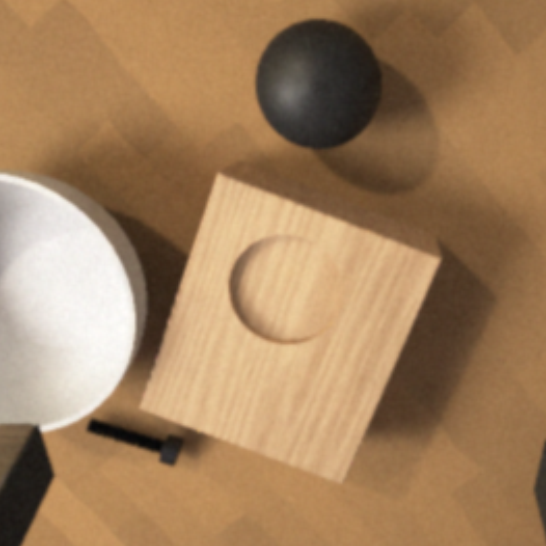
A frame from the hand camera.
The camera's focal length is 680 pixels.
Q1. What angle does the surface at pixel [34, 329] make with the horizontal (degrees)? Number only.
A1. 1

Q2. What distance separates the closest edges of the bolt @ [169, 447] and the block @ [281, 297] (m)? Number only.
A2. 0.02

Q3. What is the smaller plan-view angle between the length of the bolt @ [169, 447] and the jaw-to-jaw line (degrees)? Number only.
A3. 16

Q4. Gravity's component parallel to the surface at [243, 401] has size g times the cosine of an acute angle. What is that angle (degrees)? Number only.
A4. 90

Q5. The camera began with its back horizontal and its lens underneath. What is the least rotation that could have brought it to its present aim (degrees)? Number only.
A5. 20

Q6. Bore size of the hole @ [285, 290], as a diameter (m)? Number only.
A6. 0.04

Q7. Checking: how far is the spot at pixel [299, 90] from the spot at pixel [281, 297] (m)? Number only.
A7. 0.07

